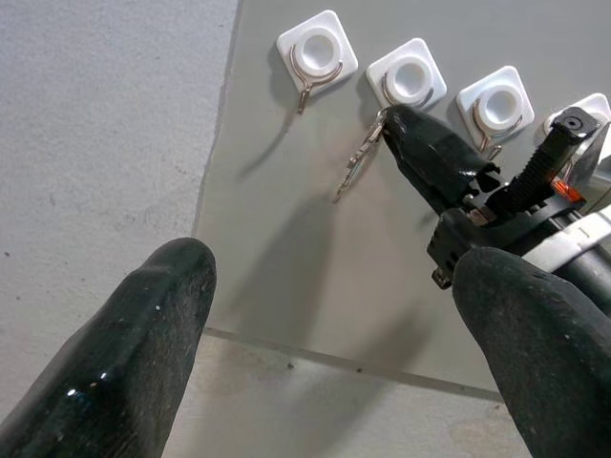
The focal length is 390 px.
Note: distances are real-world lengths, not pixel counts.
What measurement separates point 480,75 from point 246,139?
6.07 inches

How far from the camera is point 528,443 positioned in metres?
0.072

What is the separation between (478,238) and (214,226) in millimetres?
170

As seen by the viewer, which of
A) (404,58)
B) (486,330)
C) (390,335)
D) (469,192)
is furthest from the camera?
(390,335)

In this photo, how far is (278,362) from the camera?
0.958 ft

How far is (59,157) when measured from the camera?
0.254 metres

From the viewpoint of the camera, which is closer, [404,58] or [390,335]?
[404,58]

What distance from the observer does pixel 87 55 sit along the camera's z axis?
242 millimetres

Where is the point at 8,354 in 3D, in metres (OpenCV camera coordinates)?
(-0.223, 0.095, 0.283)

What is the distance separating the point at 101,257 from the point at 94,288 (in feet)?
0.081

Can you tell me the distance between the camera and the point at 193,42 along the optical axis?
24.2 cm

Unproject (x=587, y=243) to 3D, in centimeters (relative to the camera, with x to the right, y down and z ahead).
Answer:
(10.3, 0.7, 14.5)

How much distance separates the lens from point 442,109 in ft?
0.821

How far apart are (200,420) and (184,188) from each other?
18.1 cm

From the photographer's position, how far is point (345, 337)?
288 mm

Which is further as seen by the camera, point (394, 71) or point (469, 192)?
point (394, 71)

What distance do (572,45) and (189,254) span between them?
0.902 ft

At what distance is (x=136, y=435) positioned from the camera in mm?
60

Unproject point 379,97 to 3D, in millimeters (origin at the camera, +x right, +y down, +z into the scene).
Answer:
(43, -81, 247)

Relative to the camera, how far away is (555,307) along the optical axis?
6.8 centimetres

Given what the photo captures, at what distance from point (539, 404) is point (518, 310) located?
16 mm

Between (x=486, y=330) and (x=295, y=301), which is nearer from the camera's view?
(x=486, y=330)

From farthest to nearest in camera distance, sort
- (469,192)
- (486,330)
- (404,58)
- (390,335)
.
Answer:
1. (390,335)
2. (404,58)
3. (469,192)
4. (486,330)
